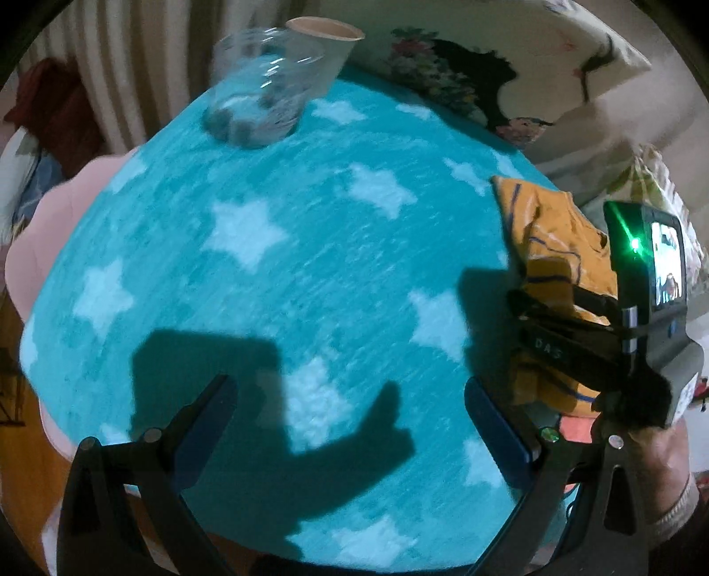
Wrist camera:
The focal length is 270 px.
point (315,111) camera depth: 22.7 centimeters
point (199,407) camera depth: 7.9 centimeters
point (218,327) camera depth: 14.7 centimeters
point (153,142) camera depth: 16.6 centimeters
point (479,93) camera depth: 23.2 centimeters
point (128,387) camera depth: 11.8 centimeters
